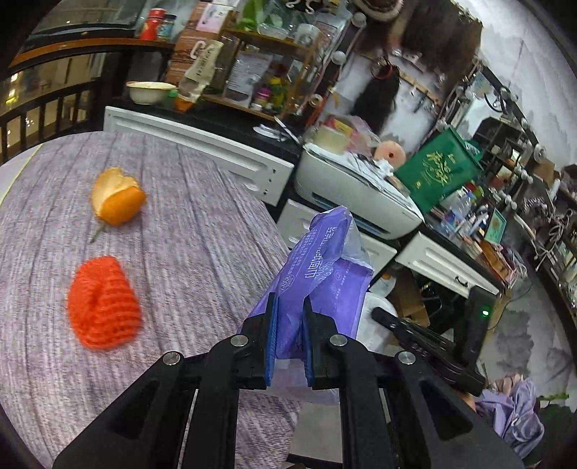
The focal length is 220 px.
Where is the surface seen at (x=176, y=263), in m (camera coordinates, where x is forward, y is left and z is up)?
(0.237, 0.132, -0.026)

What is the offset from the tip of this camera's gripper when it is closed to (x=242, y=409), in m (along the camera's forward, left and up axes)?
(0.022, 0.041, -0.113)

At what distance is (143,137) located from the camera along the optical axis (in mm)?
420

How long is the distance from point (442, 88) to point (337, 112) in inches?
21.46

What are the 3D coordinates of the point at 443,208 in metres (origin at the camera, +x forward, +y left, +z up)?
(0.804, -0.687, 0.148)

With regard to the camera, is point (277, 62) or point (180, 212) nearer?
point (180, 212)

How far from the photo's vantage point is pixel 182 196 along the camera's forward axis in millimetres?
327

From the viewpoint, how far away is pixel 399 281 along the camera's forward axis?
45.22 inches

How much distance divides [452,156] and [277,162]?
1.993 ft

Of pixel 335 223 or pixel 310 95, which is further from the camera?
pixel 310 95

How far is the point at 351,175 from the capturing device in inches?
22.06

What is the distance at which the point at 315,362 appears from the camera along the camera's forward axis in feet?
0.227

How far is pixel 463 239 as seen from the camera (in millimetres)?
813

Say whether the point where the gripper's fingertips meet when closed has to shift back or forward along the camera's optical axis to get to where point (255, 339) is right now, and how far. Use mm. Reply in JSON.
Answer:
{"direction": "back", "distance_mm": 50}

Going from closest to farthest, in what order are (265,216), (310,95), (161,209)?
(161,209) < (265,216) < (310,95)

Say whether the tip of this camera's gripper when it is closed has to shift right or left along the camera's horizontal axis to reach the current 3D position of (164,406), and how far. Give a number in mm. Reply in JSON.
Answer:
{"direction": "left", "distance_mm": 35}

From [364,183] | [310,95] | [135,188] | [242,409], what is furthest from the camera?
[310,95]

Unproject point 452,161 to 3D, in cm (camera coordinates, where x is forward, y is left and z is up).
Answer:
(57.6, -56.6, 27.9)

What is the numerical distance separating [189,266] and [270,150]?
457 mm

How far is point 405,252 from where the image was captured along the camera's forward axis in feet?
2.399

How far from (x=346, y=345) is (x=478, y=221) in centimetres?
129.1

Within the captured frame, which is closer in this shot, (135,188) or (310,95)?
(135,188)

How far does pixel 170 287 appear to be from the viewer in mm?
212

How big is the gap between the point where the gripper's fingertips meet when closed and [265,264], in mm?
168

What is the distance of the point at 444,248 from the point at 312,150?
60.5 centimetres

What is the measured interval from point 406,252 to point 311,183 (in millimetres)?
436

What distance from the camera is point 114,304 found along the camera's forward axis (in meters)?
0.135
